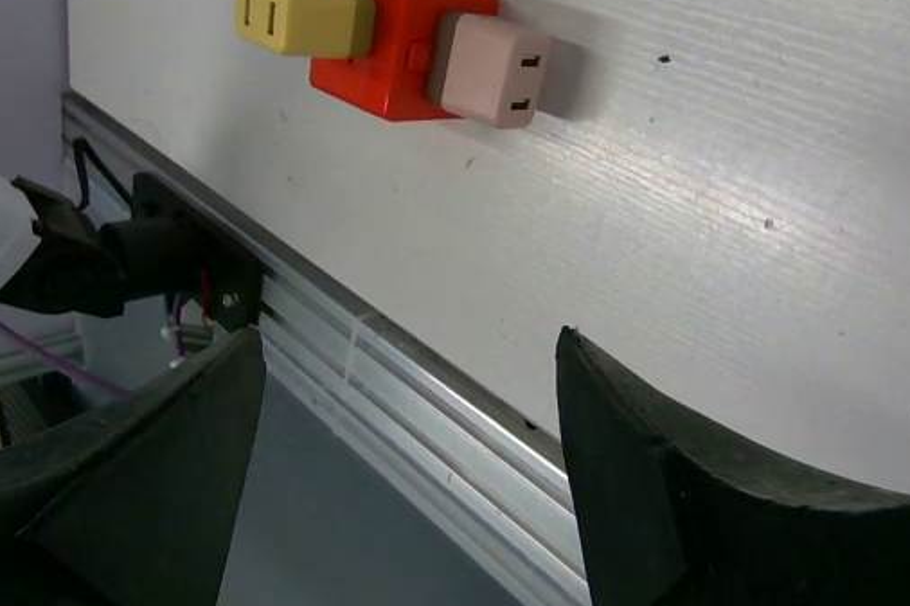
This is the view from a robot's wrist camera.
Is there more horizontal room between the plug near 292,17 and the left edge of the photo than between it and the right edge? Answer: No.
If a left-to-right scan line sweeps across the photo, does it pass the gripper after or before the plug near 292,17? Answer: After.
